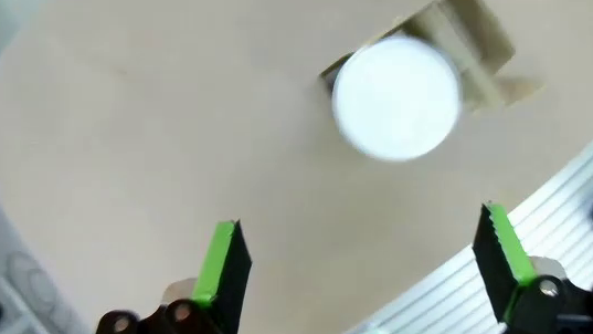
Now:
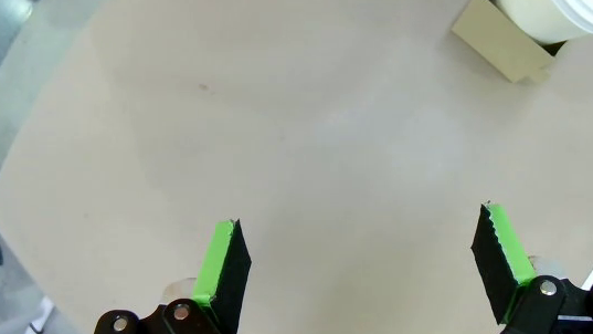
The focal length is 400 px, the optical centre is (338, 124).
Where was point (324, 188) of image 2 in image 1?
[193, 176]
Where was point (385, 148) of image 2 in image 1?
[244, 160]
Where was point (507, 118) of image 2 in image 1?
[350, 164]
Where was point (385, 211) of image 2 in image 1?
[233, 206]
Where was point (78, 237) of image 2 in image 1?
[23, 162]
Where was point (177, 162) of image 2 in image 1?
[97, 127]
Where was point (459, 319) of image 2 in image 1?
[274, 300]
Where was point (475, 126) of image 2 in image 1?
[319, 163]
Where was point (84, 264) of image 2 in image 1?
[24, 183]
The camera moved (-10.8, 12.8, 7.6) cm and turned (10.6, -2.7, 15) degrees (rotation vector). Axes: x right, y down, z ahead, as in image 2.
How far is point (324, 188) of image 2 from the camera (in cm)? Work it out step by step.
Match in image 1: (193, 176)
Lens distortion: too large to triangulate
Estimated depth ≈ 36.8 cm
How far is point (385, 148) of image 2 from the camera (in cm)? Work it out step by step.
Match in image 1: (244, 160)
Lens distortion: small
Corrected for the turn = (244, 160) rotated by (-10.6, 2.7, -15) degrees = (283, 257)
Shift in y = 257 - 148 = 109 px
Pixels from centre = 257 - 124 = 133 px
Depth = (focal length · move down - pixels from centre · move ahead) / shift = (400 · 12.8 - 133 · 7.6) / 109 = (5120 - 1010.8) / 109 = 4109.2 / 109 = 37.7 cm
